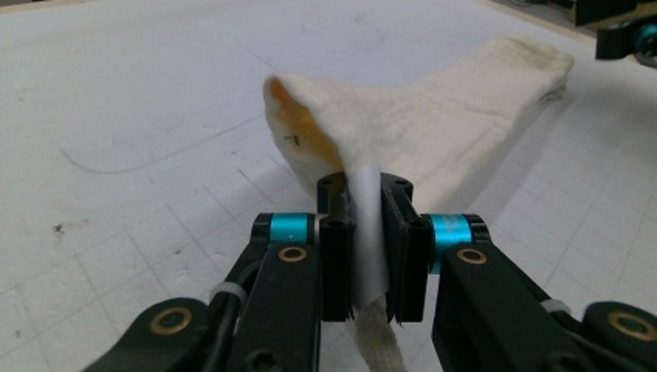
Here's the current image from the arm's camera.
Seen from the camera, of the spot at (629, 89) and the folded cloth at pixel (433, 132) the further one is the spot at (629, 89).
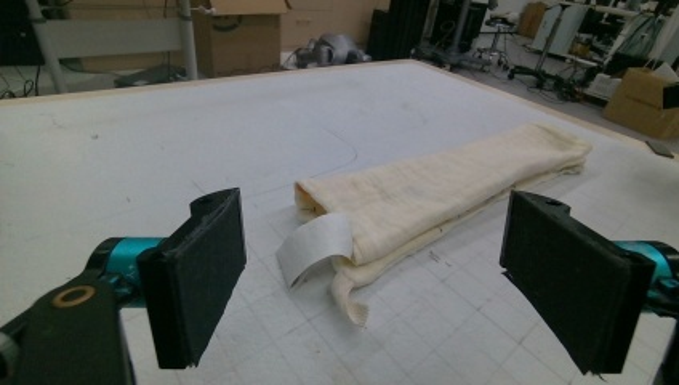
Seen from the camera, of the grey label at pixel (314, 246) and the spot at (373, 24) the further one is the spot at (373, 24).
